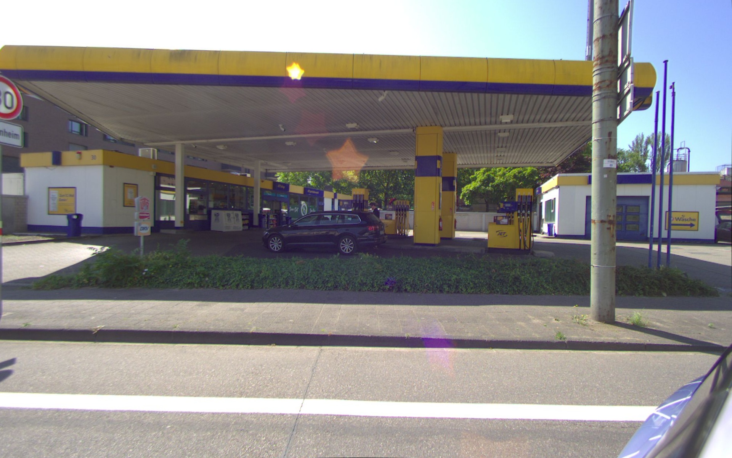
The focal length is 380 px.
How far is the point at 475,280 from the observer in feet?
25.4

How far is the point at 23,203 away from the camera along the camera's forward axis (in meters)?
17.6

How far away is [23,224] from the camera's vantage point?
17630 mm

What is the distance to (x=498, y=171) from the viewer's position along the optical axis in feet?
139

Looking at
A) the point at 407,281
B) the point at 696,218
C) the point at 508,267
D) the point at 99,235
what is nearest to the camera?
the point at 407,281

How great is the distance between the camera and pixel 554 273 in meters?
7.90

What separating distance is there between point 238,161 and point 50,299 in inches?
822

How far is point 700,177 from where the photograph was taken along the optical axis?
24.3 meters

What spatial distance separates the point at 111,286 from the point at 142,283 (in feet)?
1.83

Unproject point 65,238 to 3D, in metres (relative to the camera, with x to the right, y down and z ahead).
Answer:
(-11.60, 0.54, 14.83)

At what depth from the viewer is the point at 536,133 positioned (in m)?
16.0

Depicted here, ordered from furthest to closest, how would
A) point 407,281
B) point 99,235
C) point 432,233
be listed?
point 99,235 > point 432,233 > point 407,281

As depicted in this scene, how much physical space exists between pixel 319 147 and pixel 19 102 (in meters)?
15.0

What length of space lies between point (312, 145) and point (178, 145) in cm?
670

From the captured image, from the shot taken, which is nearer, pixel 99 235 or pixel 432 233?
pixel 432 233

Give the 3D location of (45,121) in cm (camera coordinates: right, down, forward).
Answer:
(-3838, -1207, 4597)

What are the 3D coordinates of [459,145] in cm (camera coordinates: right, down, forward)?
(497, -384, 1922)

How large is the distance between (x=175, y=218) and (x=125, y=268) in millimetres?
12440

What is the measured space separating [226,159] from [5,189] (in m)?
11.1

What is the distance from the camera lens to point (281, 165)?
2813 centimetres

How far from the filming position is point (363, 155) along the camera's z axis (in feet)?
74.7

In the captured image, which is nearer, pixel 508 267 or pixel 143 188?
pixel 508 267

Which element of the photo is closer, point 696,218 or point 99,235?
point 99,235
